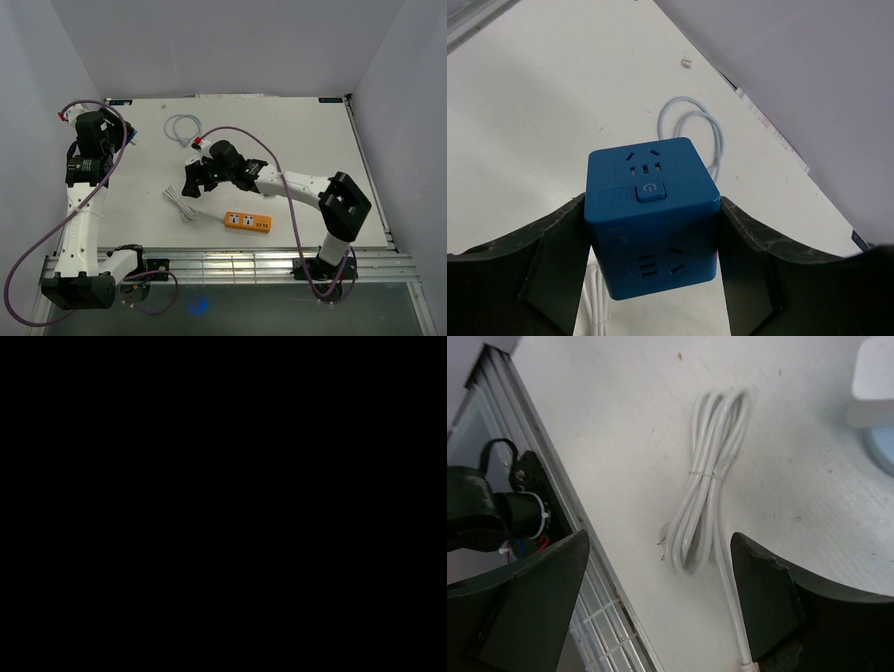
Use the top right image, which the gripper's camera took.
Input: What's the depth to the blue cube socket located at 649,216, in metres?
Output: 0.113 m.
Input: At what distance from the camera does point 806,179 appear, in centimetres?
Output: 74.4 cm.
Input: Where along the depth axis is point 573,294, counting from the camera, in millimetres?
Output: 112 mm.
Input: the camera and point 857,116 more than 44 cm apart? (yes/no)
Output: Yes.
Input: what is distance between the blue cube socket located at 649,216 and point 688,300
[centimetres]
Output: 44.9 cm.
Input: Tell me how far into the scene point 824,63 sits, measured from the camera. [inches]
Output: 20.3 in.
